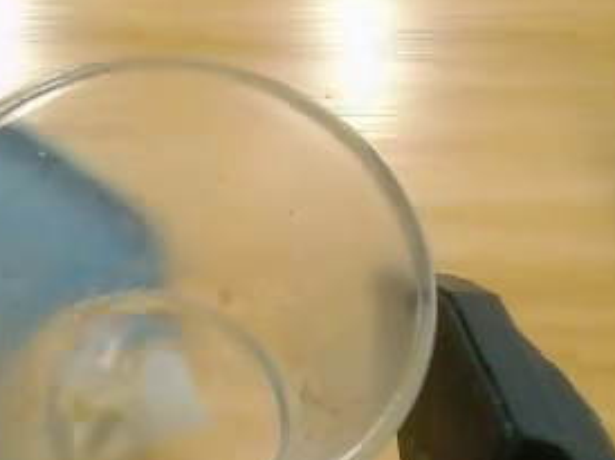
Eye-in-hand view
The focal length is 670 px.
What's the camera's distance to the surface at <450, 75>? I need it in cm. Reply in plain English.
The depth at the surface at <450, 75> is 33.8 centimetres.

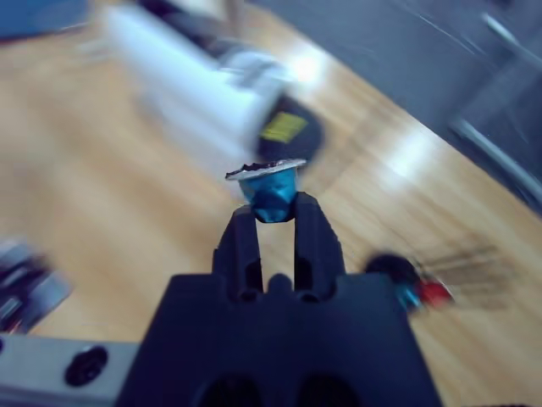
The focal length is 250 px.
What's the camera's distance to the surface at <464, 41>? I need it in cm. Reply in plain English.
The depth at the surface at <464, 41> is 200.1 centimetres.

